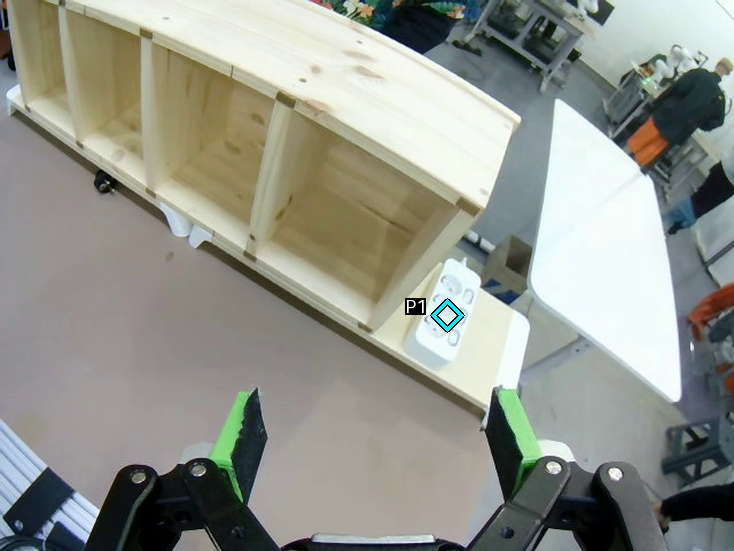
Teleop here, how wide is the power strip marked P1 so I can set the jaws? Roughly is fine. about 7cm
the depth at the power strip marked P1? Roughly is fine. about 60cm
